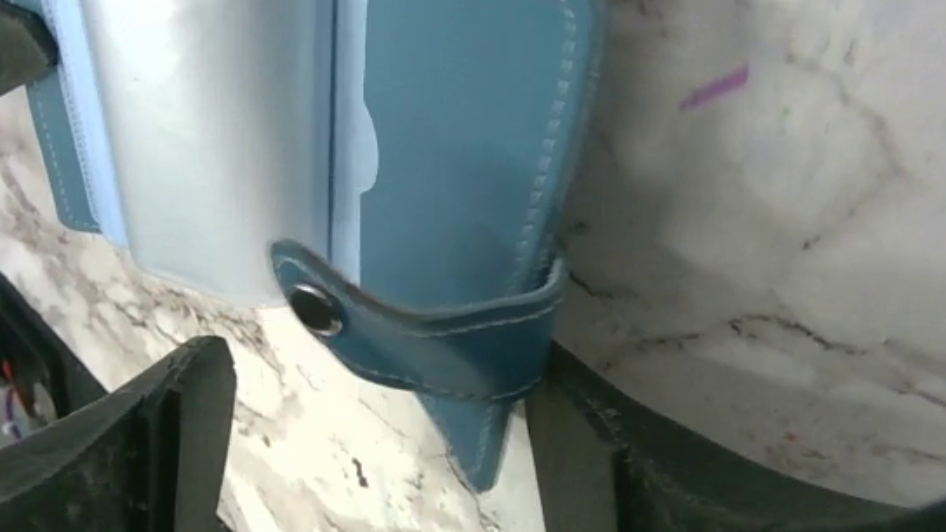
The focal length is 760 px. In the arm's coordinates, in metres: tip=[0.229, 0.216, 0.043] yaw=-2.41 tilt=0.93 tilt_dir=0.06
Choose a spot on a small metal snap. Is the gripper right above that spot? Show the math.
Small metal snap: pixel (313, 306)
Where the gripper would land: (477, 306)
Offset right in the image ≈ 0.012 m (measured parallel to the ground, though from here the point appears left of the landing spot)
Offset up in the image ≈ 0.020 m
Image right, in the arm's axes = (cos(yaw), sin(yaw)) = (cos(-2.41), sin(-2.41)) = (-0.744, -0.668)
Image up, in the arm's axes = (-sin(yaw), cos(yaw)) = (0.668, -0.744)
Move = offset right · image right + offset up · image up = 0.012 · (-0.744, -0.668) + 0.020 · (0.668, -0.744) = (0.004, -0.023) m
Goal = tip + move = (0.229, 0.216) + (0.004, -0.023) = (0.233, 0.193) m
Distance to move = √(0.004² + (-0.023)²) = 0.023 m
Lined up (within 0.02 m)? 0.023 ≥ 0.02, so no
